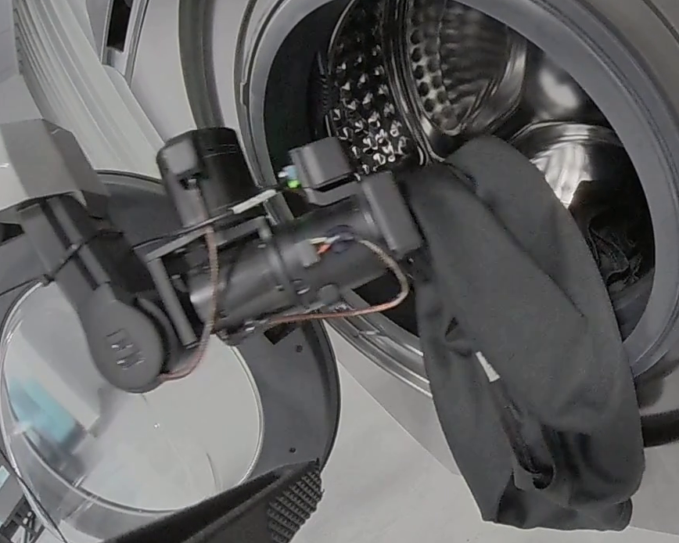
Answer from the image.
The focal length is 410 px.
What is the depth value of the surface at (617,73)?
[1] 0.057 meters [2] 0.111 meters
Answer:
[2] 0.111 meters
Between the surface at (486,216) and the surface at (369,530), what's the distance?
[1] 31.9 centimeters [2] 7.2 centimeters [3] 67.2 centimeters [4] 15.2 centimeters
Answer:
[3] 67.2 centimeters
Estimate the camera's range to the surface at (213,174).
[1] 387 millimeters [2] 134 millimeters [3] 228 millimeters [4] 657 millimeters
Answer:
[3] 228 millimeters
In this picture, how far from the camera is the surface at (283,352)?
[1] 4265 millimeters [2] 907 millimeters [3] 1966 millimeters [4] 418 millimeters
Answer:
[4] 418 millimeters
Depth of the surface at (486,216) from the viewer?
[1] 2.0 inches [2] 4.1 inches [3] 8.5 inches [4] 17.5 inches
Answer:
[3] 8.5 inches
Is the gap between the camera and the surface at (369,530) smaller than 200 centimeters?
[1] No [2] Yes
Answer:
[2] Yes
